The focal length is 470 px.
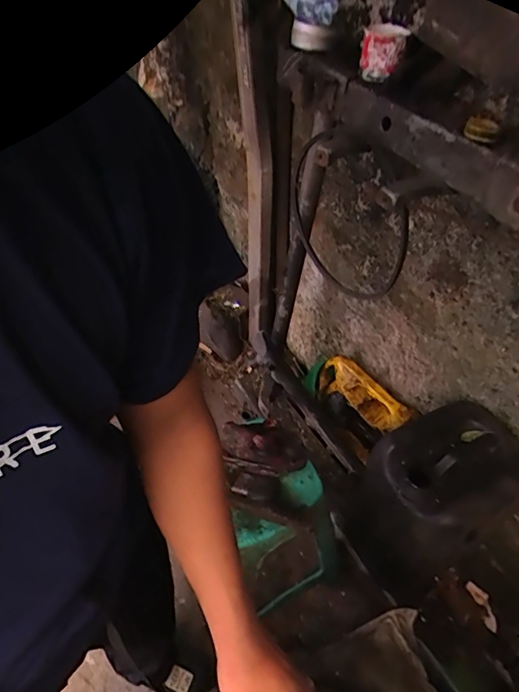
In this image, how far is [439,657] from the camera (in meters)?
0.999

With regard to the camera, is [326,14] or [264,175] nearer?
[326,14]

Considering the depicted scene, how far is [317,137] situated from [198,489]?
28.05 inches

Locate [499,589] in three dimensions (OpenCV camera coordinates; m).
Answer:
(0.575, 0.582, 1.113)

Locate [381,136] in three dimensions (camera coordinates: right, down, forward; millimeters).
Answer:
(187, -321, 715)

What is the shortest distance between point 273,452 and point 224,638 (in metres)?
0.491

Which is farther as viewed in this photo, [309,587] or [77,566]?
[309,587]

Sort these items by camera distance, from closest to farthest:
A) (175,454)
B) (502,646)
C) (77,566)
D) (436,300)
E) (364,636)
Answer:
(77,566), (175,454), (364,636), (436,300), (502,646)

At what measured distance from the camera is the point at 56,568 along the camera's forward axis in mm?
312

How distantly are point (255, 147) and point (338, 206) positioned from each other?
0.248 meters

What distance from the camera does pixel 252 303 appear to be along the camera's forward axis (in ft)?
4.998

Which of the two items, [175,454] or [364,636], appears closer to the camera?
[175,454]

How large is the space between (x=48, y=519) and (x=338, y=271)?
0.999 meters

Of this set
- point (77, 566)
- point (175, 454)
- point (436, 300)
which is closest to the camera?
point (77, 566)

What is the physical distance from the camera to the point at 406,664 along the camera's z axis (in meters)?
0.622

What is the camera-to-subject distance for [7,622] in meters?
0.301

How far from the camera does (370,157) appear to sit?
3.067 ft

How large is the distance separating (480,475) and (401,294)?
0.406 metres

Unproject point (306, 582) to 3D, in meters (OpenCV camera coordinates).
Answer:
(0.116, 0.582, 1.148)

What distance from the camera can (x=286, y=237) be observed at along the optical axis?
1.260 m

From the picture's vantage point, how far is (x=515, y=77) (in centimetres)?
61.2

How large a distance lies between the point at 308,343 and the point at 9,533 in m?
1.283

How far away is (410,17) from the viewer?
0.731m
